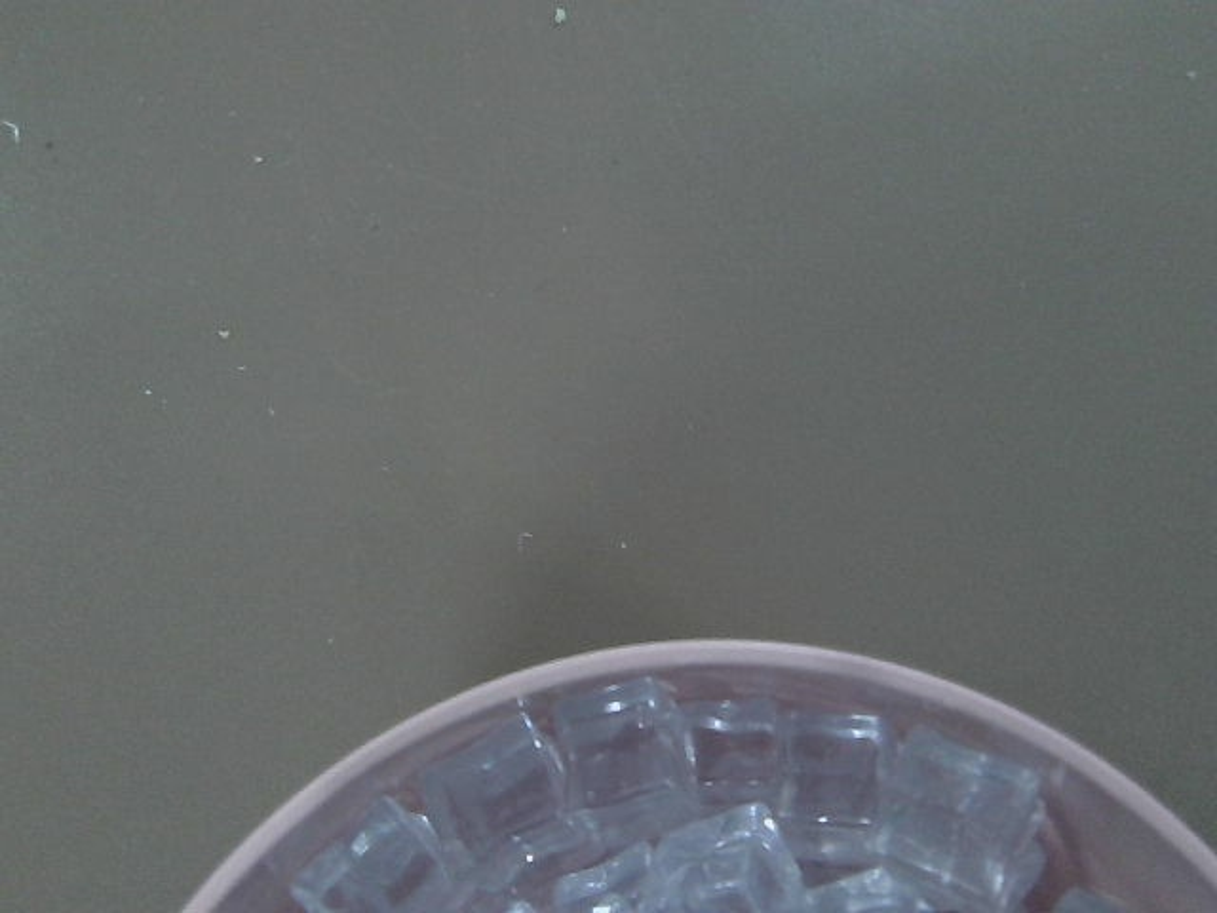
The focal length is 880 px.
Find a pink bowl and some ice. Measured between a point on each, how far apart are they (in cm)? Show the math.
Pink bowl: at (1113, 841), depth ≈ 15.4 cm
Ice: at (833, 756), depth ≈ 16.9 cm
Offset in the image plane ≈ 4.6 cm
Depth offset = 16.9 − 15.4 = 1.5 cm
Total distance = √(offset in the image plane² + depth offset²) = √(4.6² + 1.5²) = 4.8 cm
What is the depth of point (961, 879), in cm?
15.8
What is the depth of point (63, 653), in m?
0.225
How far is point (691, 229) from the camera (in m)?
0.237
